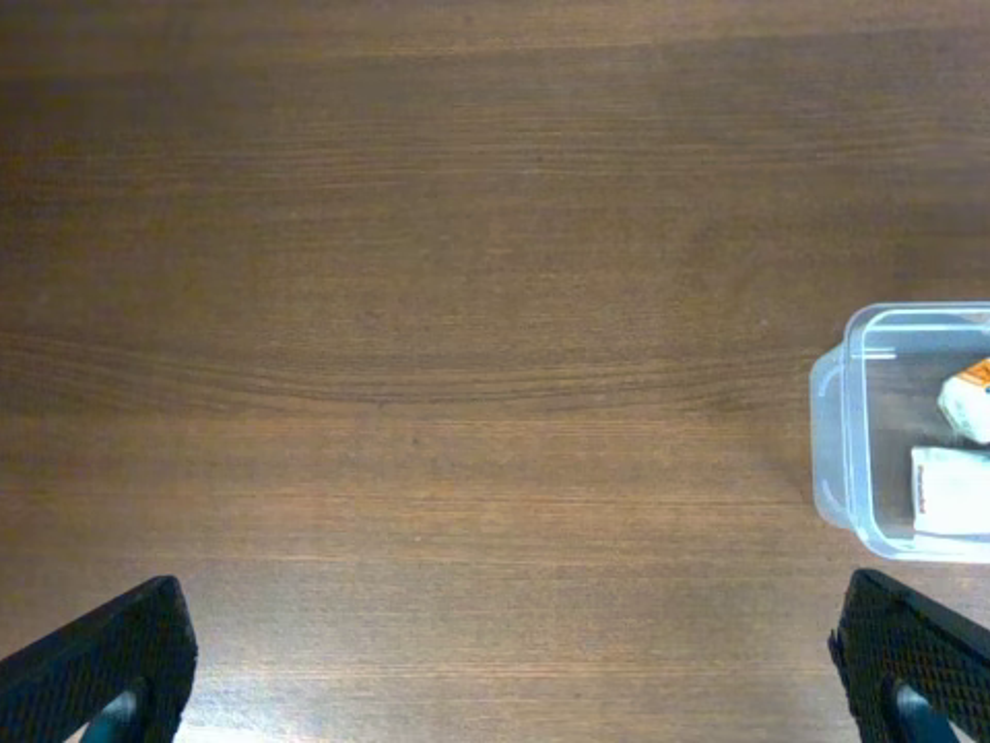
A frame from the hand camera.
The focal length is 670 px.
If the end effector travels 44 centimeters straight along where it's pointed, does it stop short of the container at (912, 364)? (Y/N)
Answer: N
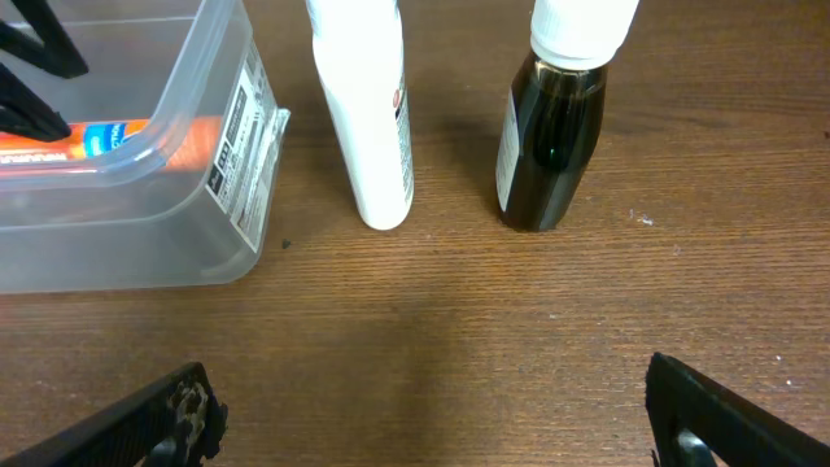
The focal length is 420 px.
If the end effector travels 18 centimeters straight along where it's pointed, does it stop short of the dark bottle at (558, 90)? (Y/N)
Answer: N
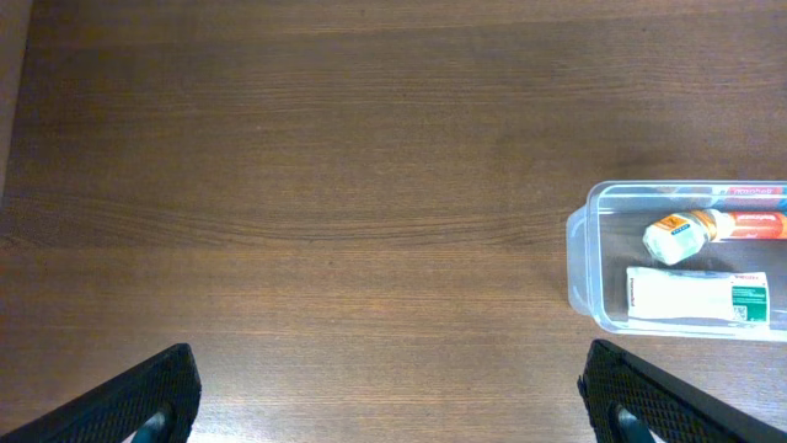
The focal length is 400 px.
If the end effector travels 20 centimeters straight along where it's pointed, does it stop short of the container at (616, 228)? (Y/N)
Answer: Y
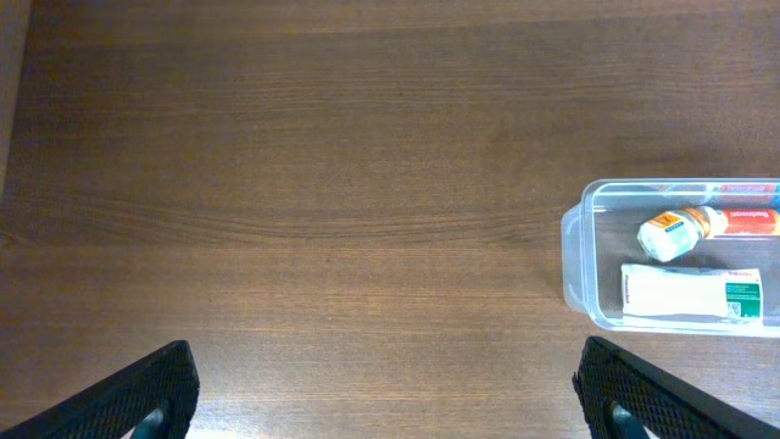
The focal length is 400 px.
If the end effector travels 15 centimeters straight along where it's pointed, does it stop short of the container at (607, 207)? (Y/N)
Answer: Y
